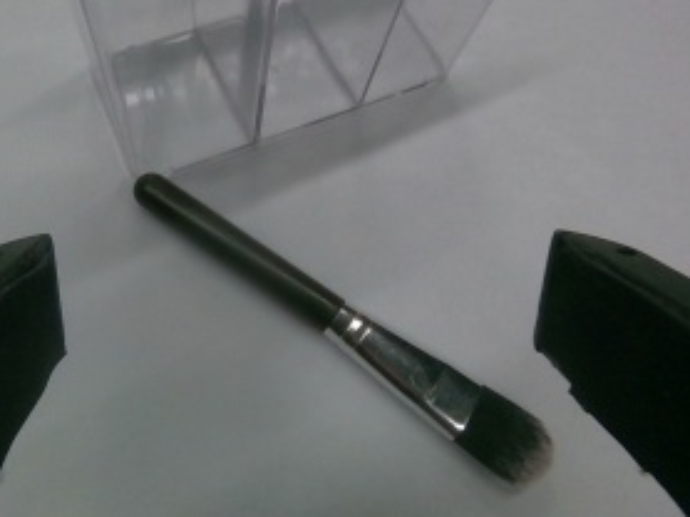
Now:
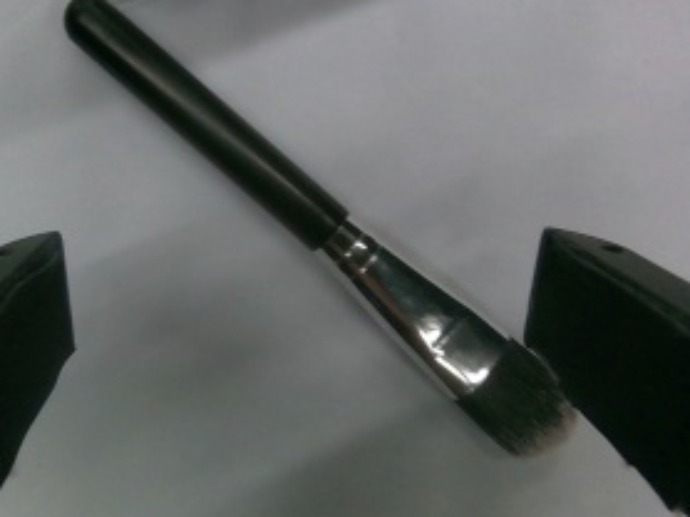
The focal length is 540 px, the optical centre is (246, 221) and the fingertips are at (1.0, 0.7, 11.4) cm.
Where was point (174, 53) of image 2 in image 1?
[212, 207]
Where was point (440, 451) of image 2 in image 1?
[443, 486]
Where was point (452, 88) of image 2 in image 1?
[400, 217]
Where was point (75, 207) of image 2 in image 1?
[134, 318]
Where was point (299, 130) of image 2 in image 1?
[300, 253]
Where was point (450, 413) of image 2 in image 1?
[450, 452]
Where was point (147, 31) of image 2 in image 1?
[191, 194]
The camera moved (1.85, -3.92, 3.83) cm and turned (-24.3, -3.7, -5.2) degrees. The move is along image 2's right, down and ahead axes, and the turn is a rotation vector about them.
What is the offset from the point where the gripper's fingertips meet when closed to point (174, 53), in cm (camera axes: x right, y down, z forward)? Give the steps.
Match in image 1: (212, 207)
Lens distortion: small
Corrected for the turn = (212, 207) rotated by (24.3, 3.7, 5.2) degrees = (258, -41)
Disparity in y = -41 - 53 = -94 px
Pixels from centre = -41 - 221 = -262 px
Depth = (focal length × move down - pixels from centre × move ahead) / disparity = (540 × (-3.92) - (-262) × 3.83) / (-94) = (-2116.8 - (-1003.46)) / (-94) = -1113.34 / (-94) = 11.8 cm
Right of the camera = (x - centre x) × depth / focal length = (174 - 246) × 11.8 / 540 = -1.6 cm
Down from the camera = (y - centre y) × depth / focal length = (53 - 221) × 11.8 / 540 = -3.7 cm
From the fingertips = (right, down, depth) - fingertips = (-1.6, -3.7, 11.8) - (1.0, 0.7, 11.4) = (-2.6, -4.4, 0.4) cm
Between the fingers? no
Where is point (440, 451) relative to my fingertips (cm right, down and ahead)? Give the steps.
Match in image 1: (443, 486)
Lens distortion: small
Corrected for the turn = (443, 486) rotated by (24.3, 3.7, 5.2) degrees = (447, 258)
Disparity in y = 258 - 451 = -193 px
Pixels from centre = 258 - 221 = 37 px
Depth = (focal length × move down - pixels from centre × move ahead) / disparity = (540 × (-3.92) - 37 × 3.83) / (-193) = (-2116.8 - 141.71) / (-193) = -2258.51 / (-193) = 11.7 cm
Right of the camera = (x - centre x) × depth / focal length = (440 - 246) × 11.7 / 540 = 4.2 cm
Down from the camera = (y - centre y) × depth / focal length = (451 - 221) × 11.7 / 540 = 5.0 cm
From the fingertips = (right, down, depth) - fingertips = (4.2, 5.0, 11.7) - (1.0, 0.7, 11.4) = (3.2, 4.3, 0.3) cm
Between the fingers? no
